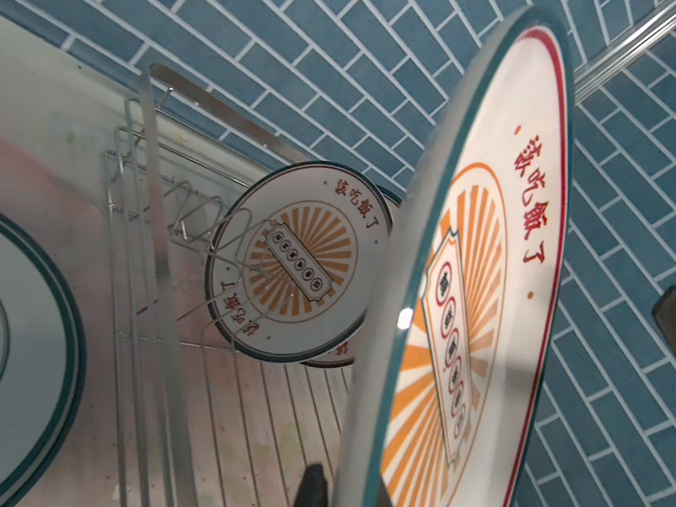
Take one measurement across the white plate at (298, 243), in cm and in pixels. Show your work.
Physical size ≈ 17.9 cm
Edge pixels: (259, 359), (329, 162)
Size in the image = √((329 − 259)² + (359 − 162)²) = 209 px
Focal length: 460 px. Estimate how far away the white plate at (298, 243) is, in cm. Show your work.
Distance = focal length × physical size / size in the image = 460 × 17.9 / 209 = 39.4 cm
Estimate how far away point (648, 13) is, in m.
0.755
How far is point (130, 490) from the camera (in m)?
0.288
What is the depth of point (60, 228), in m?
0.358
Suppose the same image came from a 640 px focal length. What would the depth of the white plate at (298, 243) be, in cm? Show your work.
Distance = focal length × physical size / size in the image = 640 × 17.9 / 209 = 54.8 cm
